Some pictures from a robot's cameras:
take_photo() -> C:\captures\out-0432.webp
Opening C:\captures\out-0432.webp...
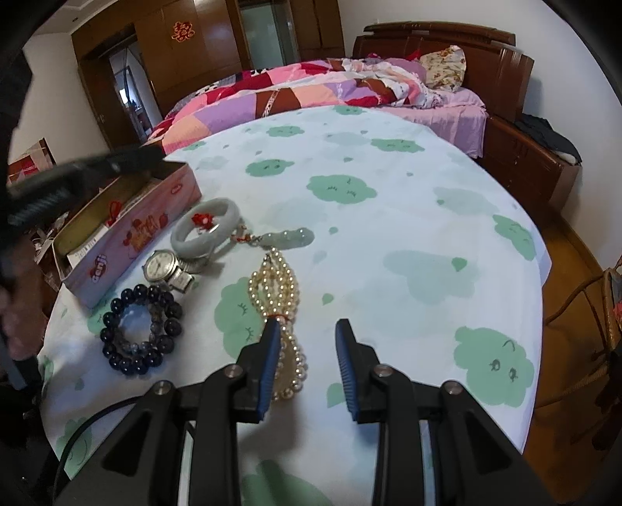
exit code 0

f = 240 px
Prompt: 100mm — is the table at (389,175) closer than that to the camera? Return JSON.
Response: {"result": false}

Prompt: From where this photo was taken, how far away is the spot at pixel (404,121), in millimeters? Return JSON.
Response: {"result_mm": 313}

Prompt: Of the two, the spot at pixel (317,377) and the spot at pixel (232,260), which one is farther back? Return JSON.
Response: {"result": "spot at pixel (232,260)"}

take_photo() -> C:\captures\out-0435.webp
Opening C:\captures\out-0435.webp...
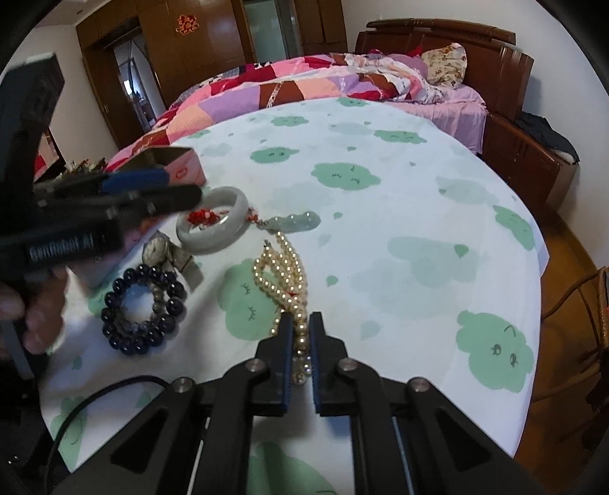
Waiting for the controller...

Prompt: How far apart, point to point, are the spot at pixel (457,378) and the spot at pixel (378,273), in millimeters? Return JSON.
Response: {"result_mm": 82}

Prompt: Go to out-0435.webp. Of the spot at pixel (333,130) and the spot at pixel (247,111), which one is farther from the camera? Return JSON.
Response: {"result": "spot at pixel (247,111)"}

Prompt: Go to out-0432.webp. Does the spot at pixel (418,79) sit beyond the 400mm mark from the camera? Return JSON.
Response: {"result": true}

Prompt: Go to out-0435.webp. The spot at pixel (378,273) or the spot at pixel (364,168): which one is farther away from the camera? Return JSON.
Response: {"result": "spot at pixel (364,168)"}

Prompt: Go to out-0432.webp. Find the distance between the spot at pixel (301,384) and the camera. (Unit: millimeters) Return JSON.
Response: {"result_mm": 115}

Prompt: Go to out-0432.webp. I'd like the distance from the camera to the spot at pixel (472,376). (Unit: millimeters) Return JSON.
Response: {"result_mm": 91}

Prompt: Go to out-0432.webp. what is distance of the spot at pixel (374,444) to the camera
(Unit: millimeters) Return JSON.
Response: {"result_mm": 85}

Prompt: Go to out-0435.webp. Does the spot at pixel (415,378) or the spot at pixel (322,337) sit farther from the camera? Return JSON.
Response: {"result": "spot at pixel (322,337)"}

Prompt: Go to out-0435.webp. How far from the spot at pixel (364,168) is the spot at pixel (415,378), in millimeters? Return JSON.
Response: {"result_mm": 209}

